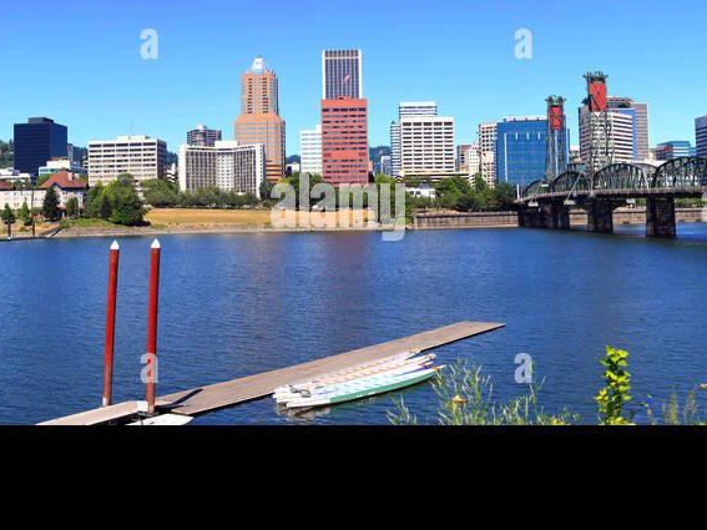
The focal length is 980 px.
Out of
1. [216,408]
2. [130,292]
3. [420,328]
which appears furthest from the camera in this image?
[130,292]

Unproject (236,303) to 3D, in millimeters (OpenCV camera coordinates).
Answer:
(-6708, 2199, 55552)

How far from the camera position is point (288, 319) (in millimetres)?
48045

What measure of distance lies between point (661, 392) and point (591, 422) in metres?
4.83

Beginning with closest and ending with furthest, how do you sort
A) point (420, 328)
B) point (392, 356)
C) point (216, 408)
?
point (216, 408), point (392, 356), point (420, 328)

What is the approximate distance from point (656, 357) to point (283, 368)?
1318 cm

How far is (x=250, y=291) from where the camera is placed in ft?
209

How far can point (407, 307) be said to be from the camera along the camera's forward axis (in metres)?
53.4

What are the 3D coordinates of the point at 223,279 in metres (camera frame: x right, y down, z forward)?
(-9.87, 1.13, 73.91)

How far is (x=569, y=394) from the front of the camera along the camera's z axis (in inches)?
1111

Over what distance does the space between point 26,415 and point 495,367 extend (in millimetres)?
15306

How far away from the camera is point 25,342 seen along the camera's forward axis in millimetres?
40901

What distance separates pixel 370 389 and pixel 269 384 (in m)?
3.07

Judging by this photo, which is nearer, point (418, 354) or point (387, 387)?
point (387, 387)

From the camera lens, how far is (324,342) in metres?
40.1

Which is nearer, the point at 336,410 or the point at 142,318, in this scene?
the point at 336,410

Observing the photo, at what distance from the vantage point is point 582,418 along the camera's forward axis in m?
24.5

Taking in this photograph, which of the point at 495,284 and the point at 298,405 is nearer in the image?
the point at 298,405

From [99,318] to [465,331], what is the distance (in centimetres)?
1925

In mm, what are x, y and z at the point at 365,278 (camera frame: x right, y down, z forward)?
(923, 1035, 74274)

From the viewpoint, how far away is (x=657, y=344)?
123 feet

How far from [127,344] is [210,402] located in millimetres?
13063

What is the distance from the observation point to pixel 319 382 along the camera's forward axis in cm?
2901
